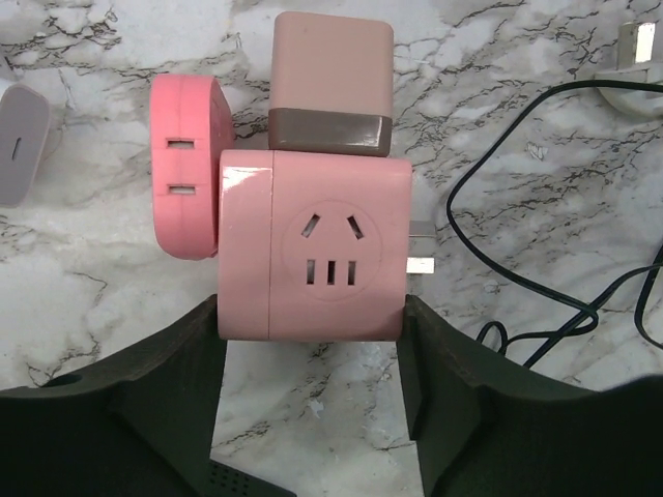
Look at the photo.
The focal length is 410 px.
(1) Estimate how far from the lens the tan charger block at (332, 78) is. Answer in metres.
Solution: 0.133 metres
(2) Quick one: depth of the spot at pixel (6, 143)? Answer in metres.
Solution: 0.134 metres
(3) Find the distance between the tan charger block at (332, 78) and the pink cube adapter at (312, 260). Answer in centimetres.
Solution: 6.0 centimetres
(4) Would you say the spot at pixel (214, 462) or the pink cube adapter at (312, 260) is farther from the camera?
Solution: the spot at pixel (214, 462)
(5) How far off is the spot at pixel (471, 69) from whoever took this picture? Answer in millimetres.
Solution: 190 millimetres
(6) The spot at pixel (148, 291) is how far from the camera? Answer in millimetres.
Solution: 177 millimetres
